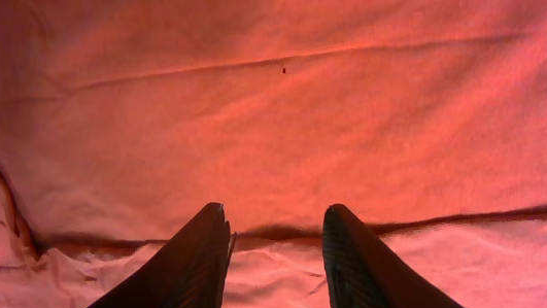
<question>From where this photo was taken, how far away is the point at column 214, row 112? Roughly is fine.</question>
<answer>The z-distance from the camera to the point at column 214, row 112 is 8 inches.</answer>
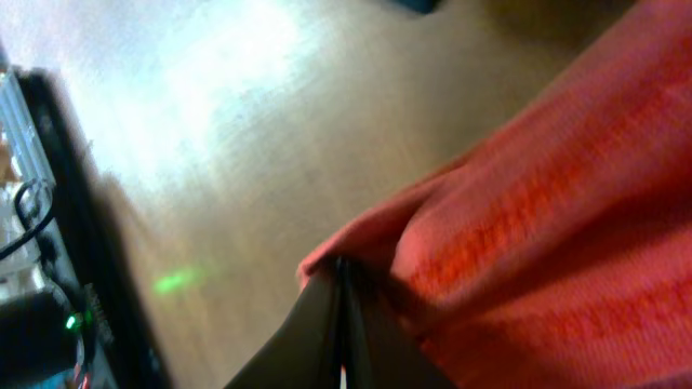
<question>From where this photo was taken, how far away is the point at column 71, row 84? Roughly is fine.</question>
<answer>The z-distance from the camera to the point at column 71, row 84 is 11 inches.</answer>
